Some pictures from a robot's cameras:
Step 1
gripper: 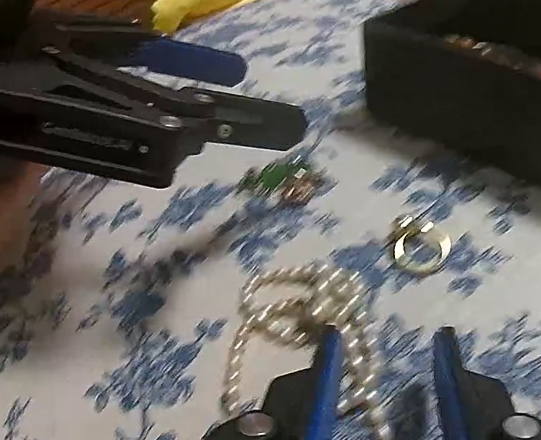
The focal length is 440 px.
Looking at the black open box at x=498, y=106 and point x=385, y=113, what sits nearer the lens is the black open box at x=498, y=106.
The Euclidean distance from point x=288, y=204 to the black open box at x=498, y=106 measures 10.4 cm.
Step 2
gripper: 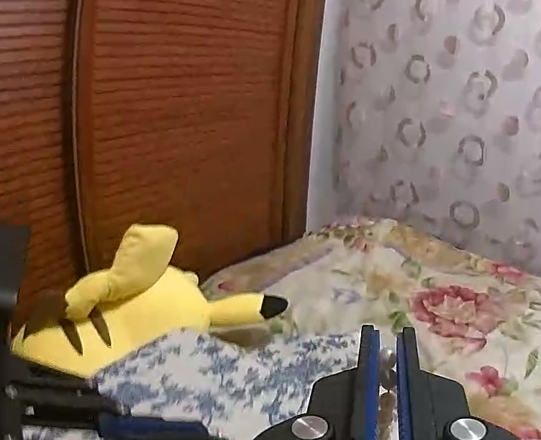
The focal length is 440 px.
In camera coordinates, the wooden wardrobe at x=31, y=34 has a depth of 75.5 cm.
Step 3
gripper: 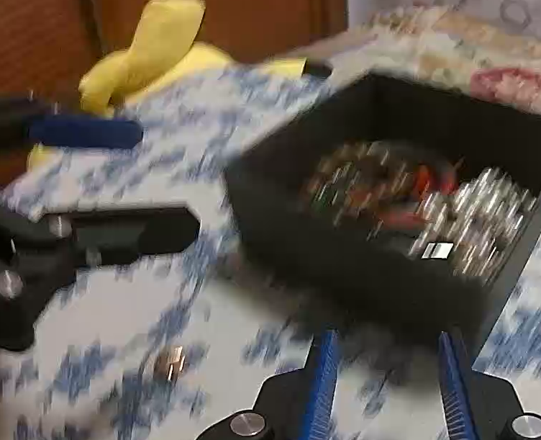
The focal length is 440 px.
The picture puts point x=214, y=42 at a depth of 107.4 cm.
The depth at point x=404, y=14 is 126.1 cm.
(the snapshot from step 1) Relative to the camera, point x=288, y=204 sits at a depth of 20.2 cm.
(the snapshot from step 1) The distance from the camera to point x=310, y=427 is 7.9 cm.
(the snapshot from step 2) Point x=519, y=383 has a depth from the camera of 80.0 cm.
